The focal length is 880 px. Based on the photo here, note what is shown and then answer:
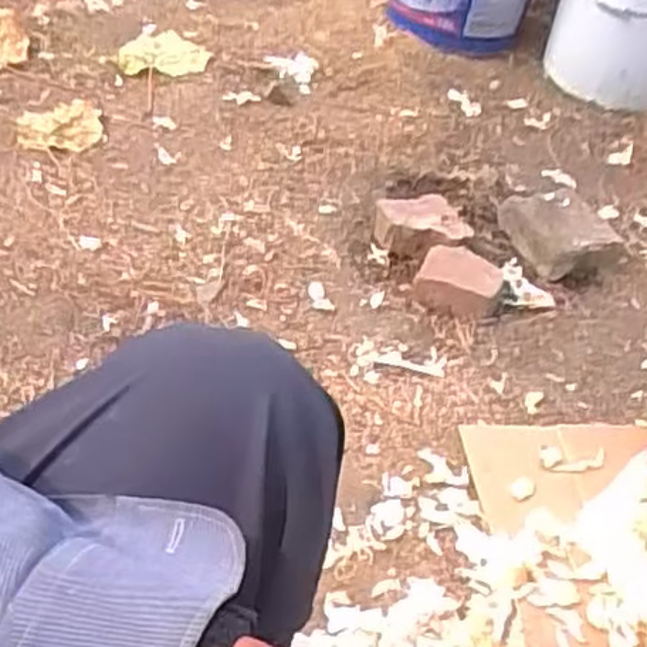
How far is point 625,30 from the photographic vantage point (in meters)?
1.826

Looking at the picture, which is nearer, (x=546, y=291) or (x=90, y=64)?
(x=546, y=291)

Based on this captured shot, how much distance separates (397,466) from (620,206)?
766mm

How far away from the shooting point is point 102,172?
1.463m

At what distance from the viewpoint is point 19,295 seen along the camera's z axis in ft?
3.849

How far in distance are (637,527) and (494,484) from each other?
16.1cm

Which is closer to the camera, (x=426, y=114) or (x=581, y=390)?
(x=581, y=390)

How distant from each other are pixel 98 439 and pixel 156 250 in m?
0.960

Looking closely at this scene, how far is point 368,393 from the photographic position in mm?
1149

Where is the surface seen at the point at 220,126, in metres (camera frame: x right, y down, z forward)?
(-0.188, -0.341, 1.627)

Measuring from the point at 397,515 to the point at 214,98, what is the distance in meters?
0.963

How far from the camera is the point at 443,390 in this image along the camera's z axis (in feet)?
3.839

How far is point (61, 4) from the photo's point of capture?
1.848m

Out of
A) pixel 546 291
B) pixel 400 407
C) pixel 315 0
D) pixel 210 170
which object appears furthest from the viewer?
pixel 315 0

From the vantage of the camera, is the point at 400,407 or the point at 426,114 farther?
the point at 426,114

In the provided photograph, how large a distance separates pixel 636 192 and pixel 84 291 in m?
0.993

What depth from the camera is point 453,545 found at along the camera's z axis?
975 mm

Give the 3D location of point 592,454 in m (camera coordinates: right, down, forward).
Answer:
(0.330, 0.167, 1.112)

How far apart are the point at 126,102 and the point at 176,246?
1.521ft

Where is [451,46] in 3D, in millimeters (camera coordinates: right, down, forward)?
(257, -559, 1955)

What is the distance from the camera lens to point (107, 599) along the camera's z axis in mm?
278

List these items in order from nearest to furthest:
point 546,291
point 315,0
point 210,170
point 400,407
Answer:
point 400,407 → point 546,291 → point 210,170 → point 315,0

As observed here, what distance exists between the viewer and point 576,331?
1.308 meters
